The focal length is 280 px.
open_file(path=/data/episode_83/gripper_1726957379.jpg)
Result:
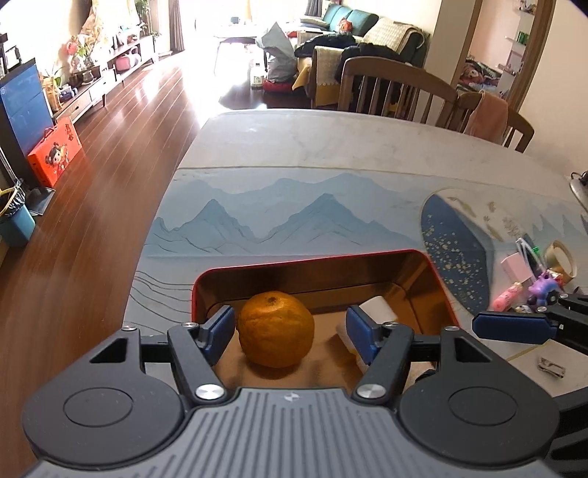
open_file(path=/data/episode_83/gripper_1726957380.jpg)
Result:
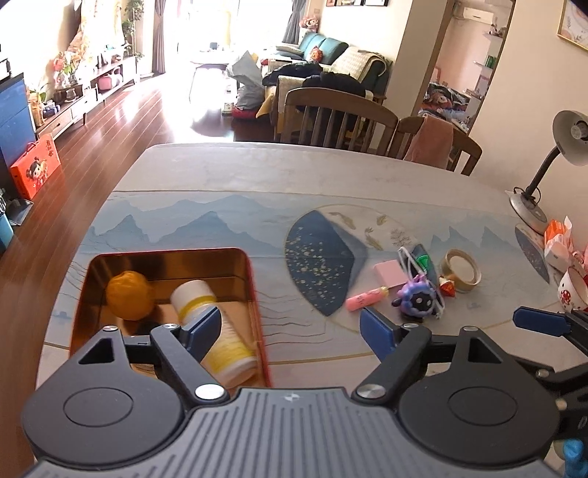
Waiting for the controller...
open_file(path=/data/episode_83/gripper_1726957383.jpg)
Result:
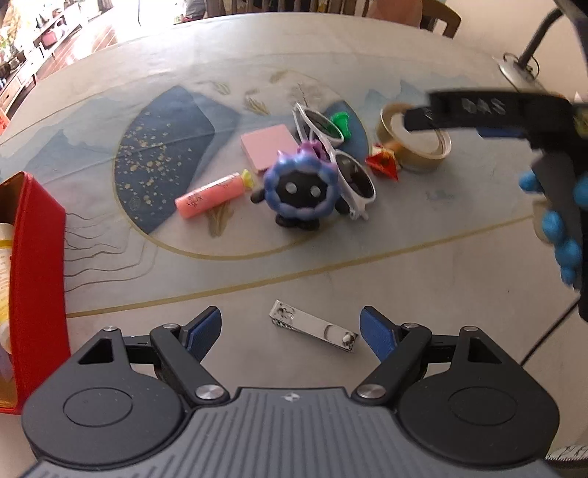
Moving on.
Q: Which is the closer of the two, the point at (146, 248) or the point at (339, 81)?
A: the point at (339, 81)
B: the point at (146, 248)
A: B
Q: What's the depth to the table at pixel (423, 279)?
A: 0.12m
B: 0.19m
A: B
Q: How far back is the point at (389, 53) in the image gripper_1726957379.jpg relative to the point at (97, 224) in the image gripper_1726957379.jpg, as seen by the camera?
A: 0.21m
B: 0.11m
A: A
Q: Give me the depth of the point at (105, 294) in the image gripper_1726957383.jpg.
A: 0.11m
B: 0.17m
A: B
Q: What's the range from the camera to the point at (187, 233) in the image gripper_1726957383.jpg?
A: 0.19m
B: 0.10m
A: A
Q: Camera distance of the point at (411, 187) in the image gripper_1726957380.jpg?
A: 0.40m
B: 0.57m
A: B
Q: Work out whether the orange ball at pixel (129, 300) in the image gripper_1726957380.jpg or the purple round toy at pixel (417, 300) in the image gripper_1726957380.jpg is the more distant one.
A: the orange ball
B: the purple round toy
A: B
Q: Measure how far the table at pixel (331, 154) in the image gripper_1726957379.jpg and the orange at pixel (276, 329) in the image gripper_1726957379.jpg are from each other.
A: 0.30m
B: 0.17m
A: A
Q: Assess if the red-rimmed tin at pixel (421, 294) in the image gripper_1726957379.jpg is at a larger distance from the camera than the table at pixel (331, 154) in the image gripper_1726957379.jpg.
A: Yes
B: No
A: B
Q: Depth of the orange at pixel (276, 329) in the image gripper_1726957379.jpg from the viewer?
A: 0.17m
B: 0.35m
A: A
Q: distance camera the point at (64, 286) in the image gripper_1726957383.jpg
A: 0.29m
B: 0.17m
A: B
